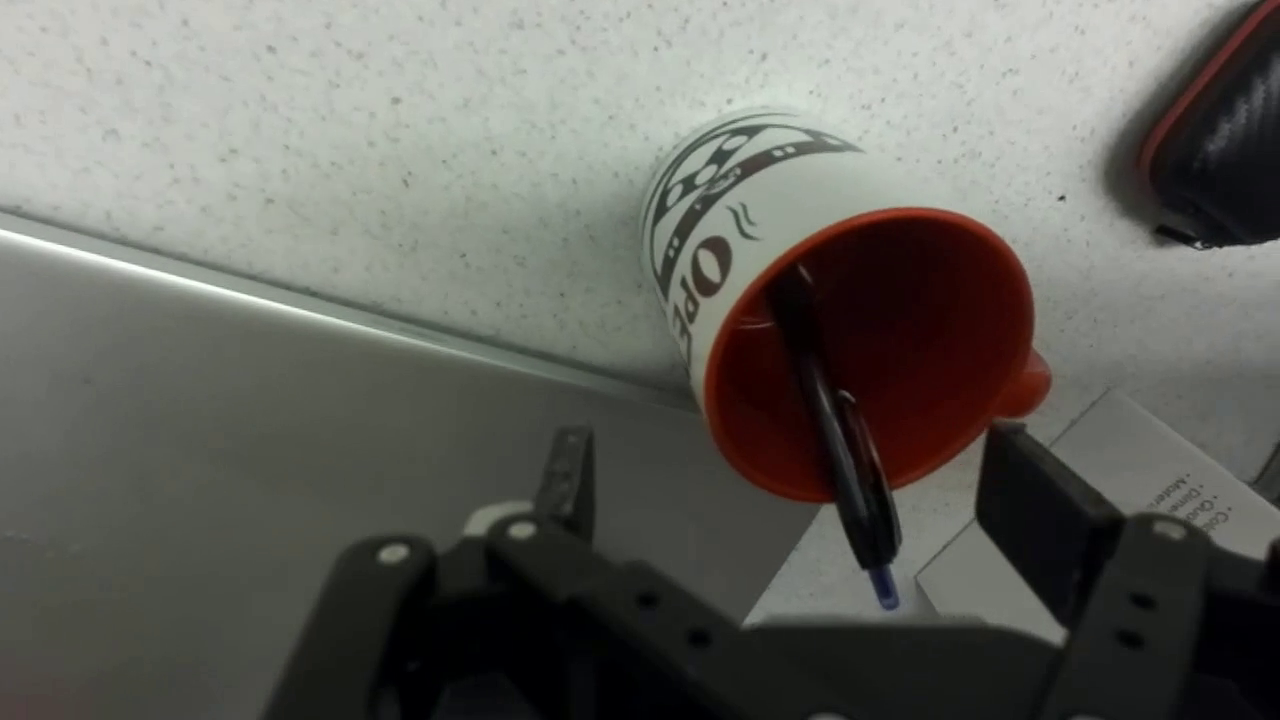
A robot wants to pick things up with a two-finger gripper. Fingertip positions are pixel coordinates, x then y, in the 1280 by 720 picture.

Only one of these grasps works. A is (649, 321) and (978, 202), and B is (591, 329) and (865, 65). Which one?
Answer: A

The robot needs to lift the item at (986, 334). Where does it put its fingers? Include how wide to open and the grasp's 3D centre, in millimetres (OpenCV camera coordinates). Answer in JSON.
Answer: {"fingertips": [[692, 404], [951, 196]], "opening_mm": 90, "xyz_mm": [48, -16, 204]}

